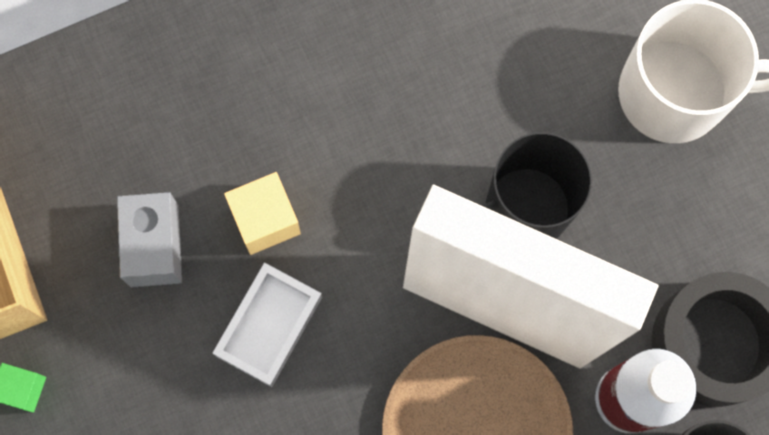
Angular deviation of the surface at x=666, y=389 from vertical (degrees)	90 degrees
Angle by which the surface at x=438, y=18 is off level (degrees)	0 degrees
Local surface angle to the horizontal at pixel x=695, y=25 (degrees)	89 degrees
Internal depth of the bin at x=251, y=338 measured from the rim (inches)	0.6 in
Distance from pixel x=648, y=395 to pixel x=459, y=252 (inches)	7.7 in
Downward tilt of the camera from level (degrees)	77 degrees
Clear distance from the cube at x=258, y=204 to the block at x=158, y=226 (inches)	1.8 in
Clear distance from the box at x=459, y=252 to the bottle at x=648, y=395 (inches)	0.8 in
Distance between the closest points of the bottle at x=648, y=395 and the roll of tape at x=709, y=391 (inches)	0.2 in
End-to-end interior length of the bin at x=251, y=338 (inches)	2.9 in
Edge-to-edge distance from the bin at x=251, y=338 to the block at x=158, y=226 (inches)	2.2 in
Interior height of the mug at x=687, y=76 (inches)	3.4 in
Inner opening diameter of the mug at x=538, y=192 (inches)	2.9 in
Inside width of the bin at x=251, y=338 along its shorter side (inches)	1.6 in
